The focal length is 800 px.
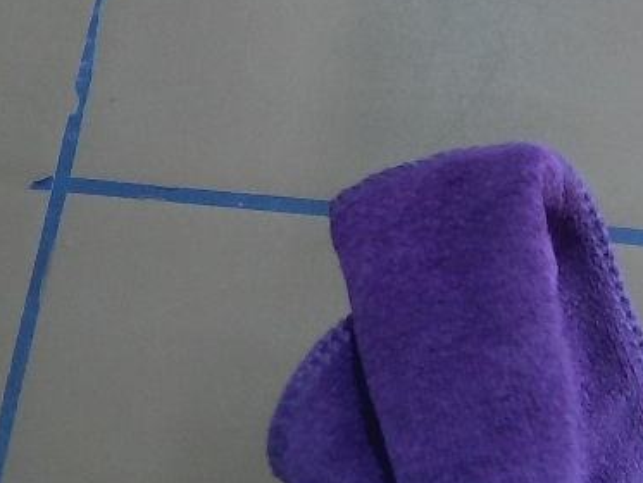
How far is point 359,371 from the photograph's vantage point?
0.188 metres

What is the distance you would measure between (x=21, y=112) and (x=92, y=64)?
53mm

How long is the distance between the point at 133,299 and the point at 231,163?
0.100 m

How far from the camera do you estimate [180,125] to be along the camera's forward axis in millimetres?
509

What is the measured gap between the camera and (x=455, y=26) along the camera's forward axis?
1.635ft

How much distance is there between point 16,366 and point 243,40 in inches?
9.42

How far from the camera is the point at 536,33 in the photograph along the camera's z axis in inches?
19.29

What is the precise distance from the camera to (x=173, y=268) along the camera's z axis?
489 millimetres

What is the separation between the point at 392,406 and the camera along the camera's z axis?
7.04 inches

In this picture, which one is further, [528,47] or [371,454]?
[528,47]

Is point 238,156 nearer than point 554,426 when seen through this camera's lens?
No

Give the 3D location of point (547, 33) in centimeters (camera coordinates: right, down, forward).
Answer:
(14.2, -13.2, 48.9)

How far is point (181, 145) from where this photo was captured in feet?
1.660

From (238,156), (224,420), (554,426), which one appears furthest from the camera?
(238,156)

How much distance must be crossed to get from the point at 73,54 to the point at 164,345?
0.199m

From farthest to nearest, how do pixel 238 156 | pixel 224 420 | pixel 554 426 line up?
pixel 238 156, pixel 224 420, pixel 554 426

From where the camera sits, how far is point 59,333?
49.0 centimetres

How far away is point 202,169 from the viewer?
0.501 metres

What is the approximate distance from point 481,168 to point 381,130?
31.2 centimetres

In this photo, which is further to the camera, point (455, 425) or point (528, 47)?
point (528, 47)

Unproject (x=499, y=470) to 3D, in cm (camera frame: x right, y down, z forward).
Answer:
(3.7, 4.8, 16.4)

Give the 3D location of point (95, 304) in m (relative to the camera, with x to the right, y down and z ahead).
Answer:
(-0.132, 0.037, 0.491)

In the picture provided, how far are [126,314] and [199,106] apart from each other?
5.33 inches
